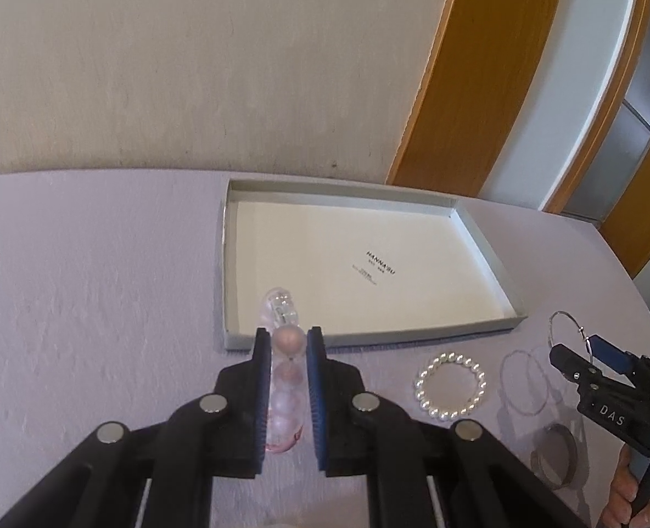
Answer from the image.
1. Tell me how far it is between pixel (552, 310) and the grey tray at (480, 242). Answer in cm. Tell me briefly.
The real-world distance between pixel (552, 310) and the grey tray at (480, 242) is approximately 14.0cm.
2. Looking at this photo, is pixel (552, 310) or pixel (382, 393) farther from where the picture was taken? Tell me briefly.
Between pixel (552, 310) and pixel (382, 393), the one lying at greater depth is pixel (552, 310).
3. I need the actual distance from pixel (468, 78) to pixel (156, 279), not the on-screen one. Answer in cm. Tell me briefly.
The distance of pixel (468, 78) from pixel (156, 279) is about 42.4cm.
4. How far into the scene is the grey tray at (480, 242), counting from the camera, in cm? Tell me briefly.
Measured from the camera, the grey tray at (480, 242) is 38.8cm away.
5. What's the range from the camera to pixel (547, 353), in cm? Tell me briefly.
Pixel (547, 353) is at a depth of 31.7cm.
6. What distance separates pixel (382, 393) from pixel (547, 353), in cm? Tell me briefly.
The direct distance between pixel (382, 393) and pixel (547, 353) works out to 22.2cm.
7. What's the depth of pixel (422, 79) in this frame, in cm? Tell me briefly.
Relative to the camera, pixel (422, 79) sits at a depth of 36.5cm.
